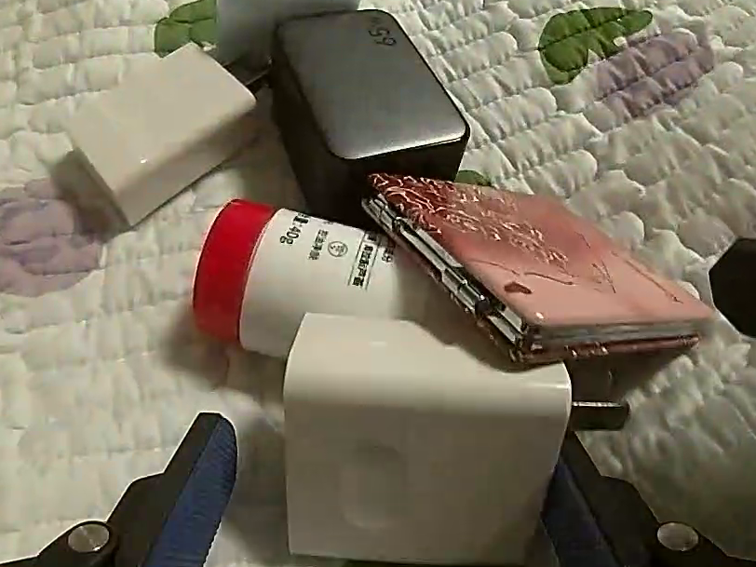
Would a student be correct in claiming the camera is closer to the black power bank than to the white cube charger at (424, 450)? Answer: no
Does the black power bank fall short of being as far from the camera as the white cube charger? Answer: no
